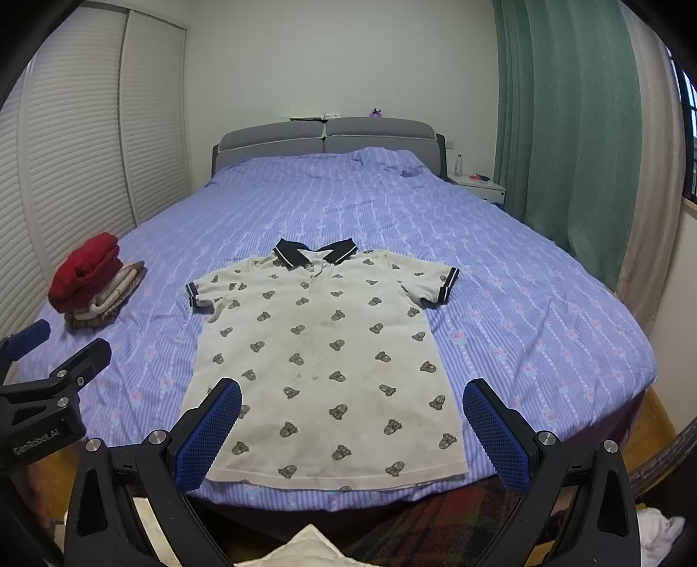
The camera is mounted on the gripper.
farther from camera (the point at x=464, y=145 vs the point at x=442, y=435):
The point at x=464, y=145
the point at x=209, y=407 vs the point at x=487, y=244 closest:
The point at x=209, y=407
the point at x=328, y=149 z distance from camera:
1776 millimeters
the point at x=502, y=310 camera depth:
424 millimeters
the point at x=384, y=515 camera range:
254 millimeters
